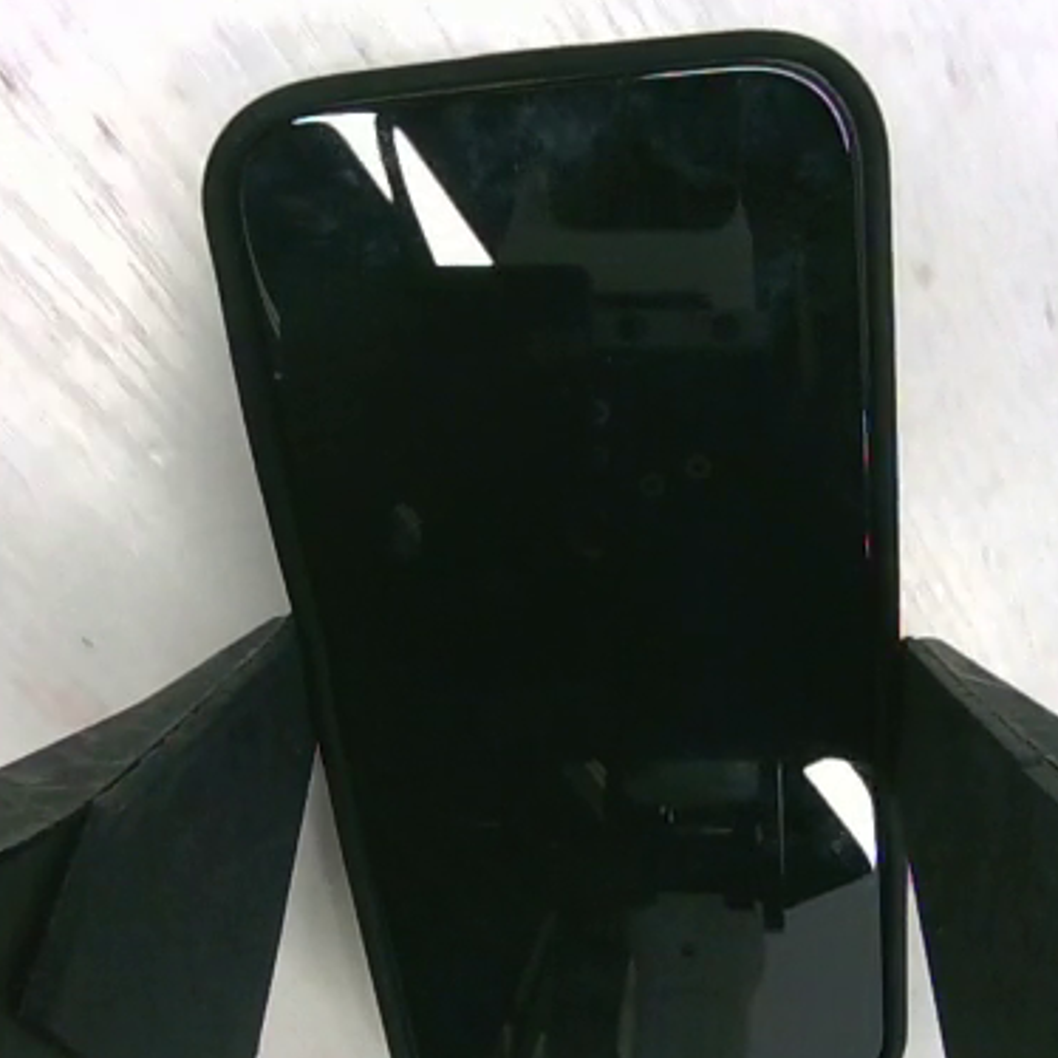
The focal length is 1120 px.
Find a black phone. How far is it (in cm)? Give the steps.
Position in the image: (558, 298)
Edges: (298, 620), (895, 562)
Size in pixels = √((895 − 298)² + (620 − 562)²) = 600 px
Actual size ≈ 7.4 cm
Distance from the camera = focal length × actual size / size in pixels = 1120 × 7.4 / 600 = 13.8 cm
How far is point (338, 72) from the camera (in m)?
0.130
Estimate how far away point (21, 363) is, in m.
0.135
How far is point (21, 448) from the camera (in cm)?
13.8
